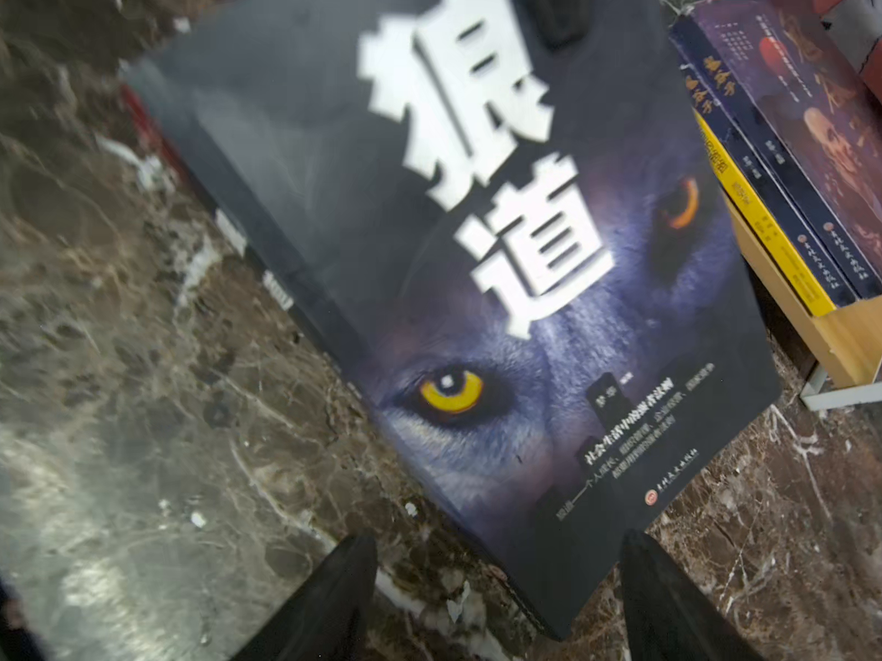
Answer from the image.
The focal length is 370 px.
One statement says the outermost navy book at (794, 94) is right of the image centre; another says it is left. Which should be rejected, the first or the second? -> the second
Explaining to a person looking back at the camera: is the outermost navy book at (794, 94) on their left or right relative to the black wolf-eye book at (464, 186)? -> left
